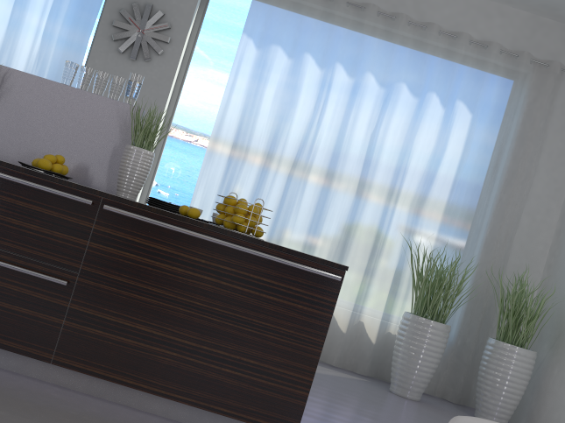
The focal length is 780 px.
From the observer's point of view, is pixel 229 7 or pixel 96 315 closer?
pixel 96 315

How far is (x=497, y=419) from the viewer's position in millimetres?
6273

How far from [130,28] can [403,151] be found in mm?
2581

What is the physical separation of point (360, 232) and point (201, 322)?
12.2ft

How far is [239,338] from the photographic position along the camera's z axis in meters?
3.30

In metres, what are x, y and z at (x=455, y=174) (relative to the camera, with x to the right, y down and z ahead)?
(1.50, -0.32, 6.90)

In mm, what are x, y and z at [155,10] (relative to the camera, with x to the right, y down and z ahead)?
(-1092, -1726, 6614)

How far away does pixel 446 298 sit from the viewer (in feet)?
20.6

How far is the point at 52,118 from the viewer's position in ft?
12.1

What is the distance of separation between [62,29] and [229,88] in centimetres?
155

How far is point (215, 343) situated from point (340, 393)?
2381 millimetres

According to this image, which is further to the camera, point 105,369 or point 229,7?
point 229,7

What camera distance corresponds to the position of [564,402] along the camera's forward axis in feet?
19.8

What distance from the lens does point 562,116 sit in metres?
7.12

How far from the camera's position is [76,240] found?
324cm

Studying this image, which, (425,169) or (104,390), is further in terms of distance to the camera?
(425,169)

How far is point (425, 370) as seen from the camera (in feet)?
20.4

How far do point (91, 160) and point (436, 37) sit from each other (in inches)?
163

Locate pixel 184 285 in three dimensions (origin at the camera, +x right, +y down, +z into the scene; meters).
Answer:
(-0.42, 0.32, 3.28)

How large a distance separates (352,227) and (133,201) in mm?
3800

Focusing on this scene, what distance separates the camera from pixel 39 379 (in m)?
3.27
